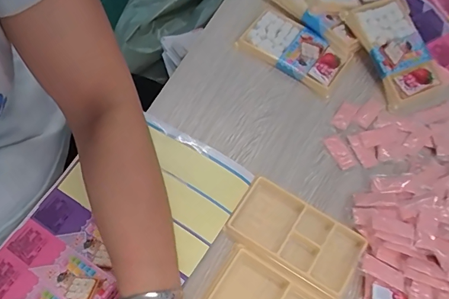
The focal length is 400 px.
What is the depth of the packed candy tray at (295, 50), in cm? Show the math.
Endpoints: (251, 24), (338, 76)
True size ≈ 12.5 cm
Size in pixels = sqrt((338 - 251)^2 + (76 - 24)^2) = 101 px
Depth = focal length * true size / size in pixels = 400 * 12.5 / 101 = 49.5 cm
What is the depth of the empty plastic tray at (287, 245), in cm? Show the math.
Endpoints: (239, 203), (354, 273)
True size ≈ 13.5 cm
Size in pixels = sqrt((354 - 239)^2 + (273 - 203)^2) = 135 px
Depth = focal length * true size / size in pixels = 400 * 13.5 / 135 = 40.0 cm
